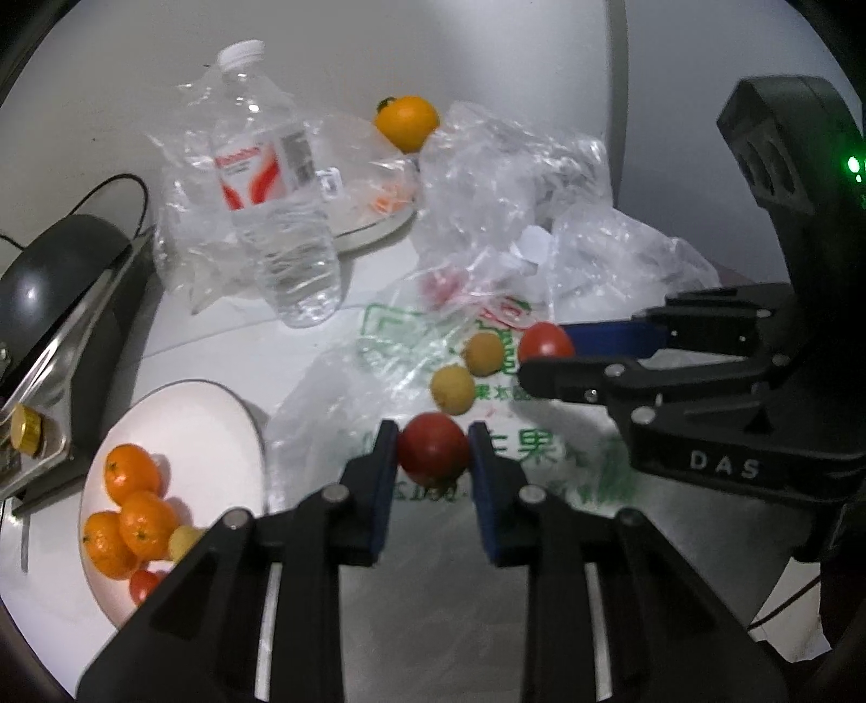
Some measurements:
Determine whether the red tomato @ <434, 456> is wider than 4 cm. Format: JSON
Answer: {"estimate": false}
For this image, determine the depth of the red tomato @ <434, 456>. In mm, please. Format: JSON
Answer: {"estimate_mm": 104}
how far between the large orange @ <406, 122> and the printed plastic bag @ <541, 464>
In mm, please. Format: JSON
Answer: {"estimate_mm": 441}
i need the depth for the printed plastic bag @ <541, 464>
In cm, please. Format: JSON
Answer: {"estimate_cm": 15.9}
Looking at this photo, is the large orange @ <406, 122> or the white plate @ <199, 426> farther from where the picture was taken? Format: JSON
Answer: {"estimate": "large orange"}
